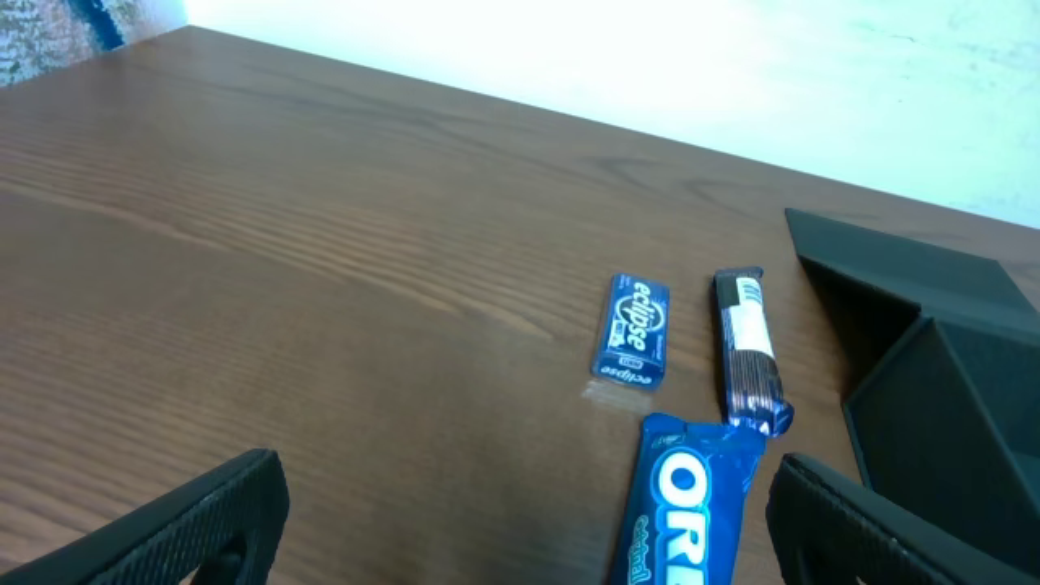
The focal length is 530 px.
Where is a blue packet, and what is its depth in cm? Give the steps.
Location: (699, 457)
Edges: (630, 495), (741, 519)
Size in the image = sqrt((741 - 630)^2 + (519 - 495)^2) = 114 px
Physical size: about 4.6 cm
Depth = focal length * physical size / size in the image = 530 * 4.6 / 114 = 21.4 cm
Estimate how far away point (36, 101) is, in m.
0.441
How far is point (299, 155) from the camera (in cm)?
44.2
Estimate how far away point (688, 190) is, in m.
0.499
